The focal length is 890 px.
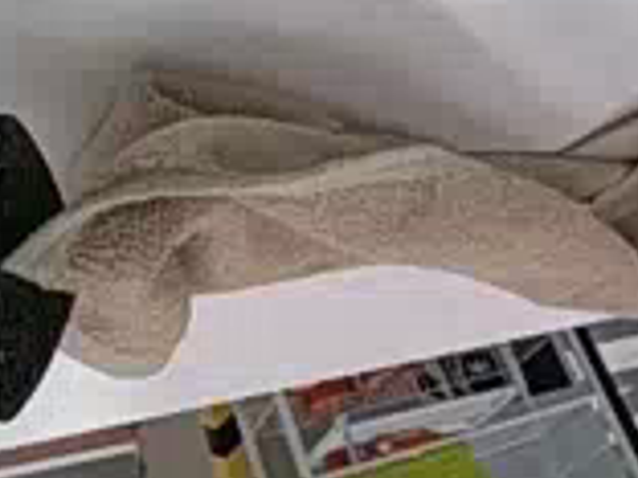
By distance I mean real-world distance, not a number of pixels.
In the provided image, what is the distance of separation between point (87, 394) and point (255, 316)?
9.8cm

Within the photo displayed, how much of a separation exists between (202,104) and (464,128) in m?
0.124

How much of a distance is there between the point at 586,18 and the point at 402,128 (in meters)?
0.082

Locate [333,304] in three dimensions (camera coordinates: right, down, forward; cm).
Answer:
(0.9, 3.6, 48.9)

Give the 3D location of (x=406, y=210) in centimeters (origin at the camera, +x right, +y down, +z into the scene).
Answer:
(3.3, -1.1, 33.4)

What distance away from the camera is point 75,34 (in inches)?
10.03

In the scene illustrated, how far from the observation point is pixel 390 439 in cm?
220.1

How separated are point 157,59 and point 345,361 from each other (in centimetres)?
34.1

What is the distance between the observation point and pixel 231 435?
235.6 cm

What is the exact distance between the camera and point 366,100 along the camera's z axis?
329 mm

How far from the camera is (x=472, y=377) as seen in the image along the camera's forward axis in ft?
7.793

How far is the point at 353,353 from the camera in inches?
22.37

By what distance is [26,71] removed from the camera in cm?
26.1

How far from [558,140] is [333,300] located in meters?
0.150

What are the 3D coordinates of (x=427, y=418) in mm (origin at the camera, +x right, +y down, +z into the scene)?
(279, 460, 2244)

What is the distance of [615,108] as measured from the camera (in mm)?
403

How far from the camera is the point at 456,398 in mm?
2223
